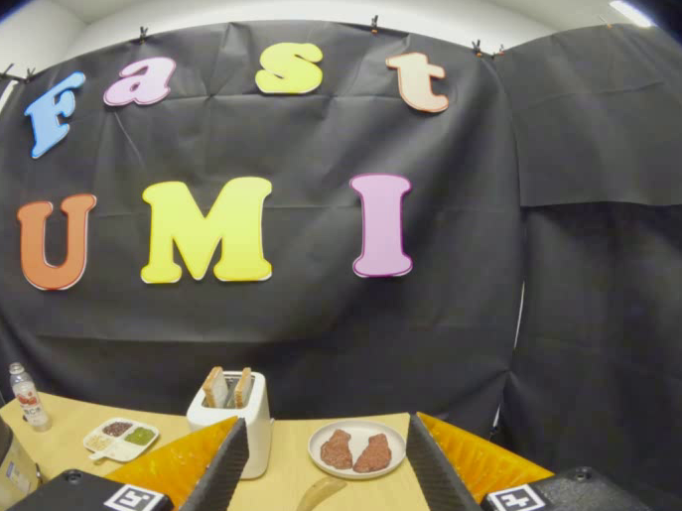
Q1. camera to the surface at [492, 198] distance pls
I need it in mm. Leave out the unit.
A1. 911

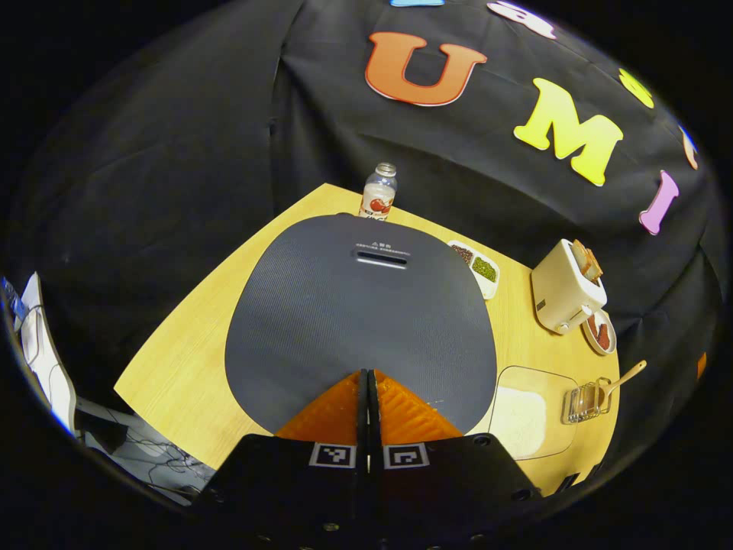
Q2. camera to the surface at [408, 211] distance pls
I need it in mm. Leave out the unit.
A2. 722

